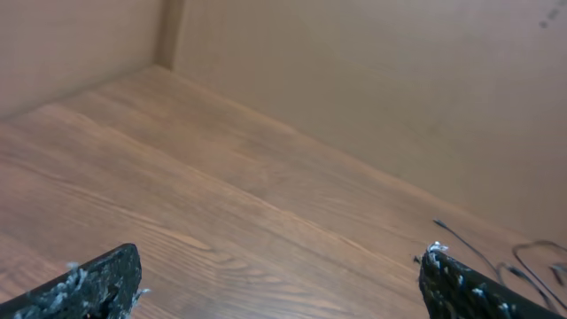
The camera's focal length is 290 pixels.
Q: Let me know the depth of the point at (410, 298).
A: approximately 561 mm
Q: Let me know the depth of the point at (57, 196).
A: approximately 451 mm
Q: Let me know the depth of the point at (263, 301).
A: approximately 446 mm
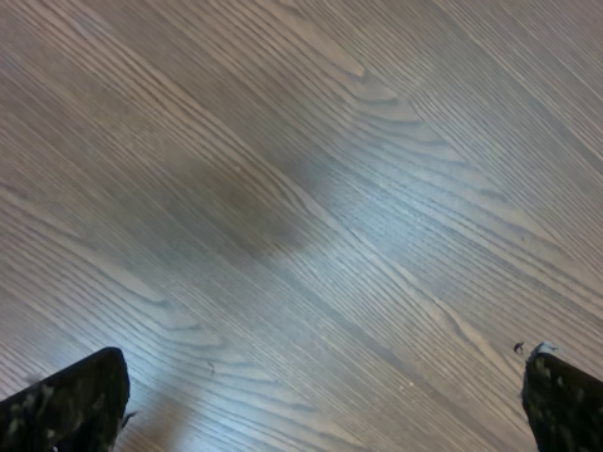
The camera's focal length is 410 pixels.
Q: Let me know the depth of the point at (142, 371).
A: approximately 397 mm
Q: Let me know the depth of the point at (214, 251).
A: approximately 387 mm
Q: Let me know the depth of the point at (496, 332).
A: approximately 403 mm
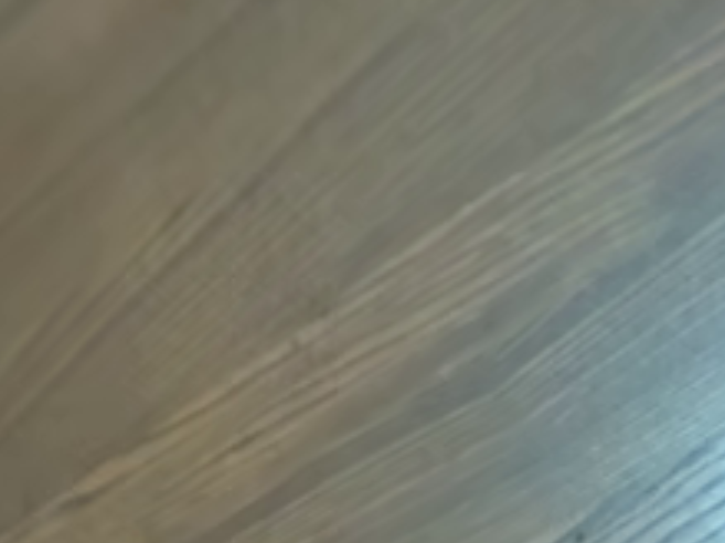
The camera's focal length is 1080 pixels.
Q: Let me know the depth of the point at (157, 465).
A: approximately 601 mm
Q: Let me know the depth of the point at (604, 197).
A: approximately 509 mm
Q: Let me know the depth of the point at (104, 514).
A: approximately 610 mm
